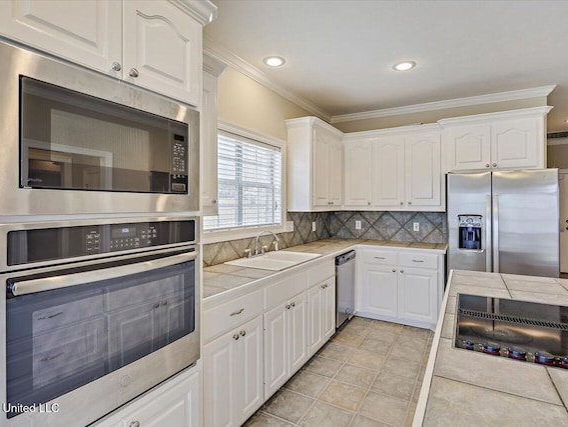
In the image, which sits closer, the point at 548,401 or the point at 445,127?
the point at 548,401

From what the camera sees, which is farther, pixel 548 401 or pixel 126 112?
pixel 126 112

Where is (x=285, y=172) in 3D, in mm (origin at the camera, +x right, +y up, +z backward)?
(25, 452, -3542)

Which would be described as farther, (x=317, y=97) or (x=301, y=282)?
(x=317, y=97)

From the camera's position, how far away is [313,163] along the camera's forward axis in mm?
3514

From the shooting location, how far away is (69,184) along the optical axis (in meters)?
0.98

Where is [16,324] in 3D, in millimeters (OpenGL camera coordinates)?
(-707, -293, -869)

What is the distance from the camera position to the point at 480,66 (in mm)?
2838

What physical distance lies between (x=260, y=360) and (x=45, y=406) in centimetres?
130

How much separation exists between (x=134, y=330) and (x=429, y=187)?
137 inches

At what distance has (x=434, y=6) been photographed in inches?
78.4

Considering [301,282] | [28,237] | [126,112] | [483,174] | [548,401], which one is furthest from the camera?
[483,174]

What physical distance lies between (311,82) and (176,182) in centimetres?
241

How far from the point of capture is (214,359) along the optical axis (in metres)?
1.67

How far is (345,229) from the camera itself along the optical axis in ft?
15.0

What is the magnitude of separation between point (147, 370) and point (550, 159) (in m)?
7.83

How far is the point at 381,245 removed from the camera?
378cm

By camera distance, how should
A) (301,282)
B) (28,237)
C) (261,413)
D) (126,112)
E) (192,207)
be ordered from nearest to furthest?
(28,237) → (126,112) → (192,207) → (261,413) → (301,282)

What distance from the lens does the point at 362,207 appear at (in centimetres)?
413

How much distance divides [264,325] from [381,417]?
98 centimetres

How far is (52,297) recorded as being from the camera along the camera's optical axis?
3.10 ft

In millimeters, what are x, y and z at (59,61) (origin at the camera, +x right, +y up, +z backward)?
(-663, 449, -968)

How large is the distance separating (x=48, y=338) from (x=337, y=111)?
4026mm
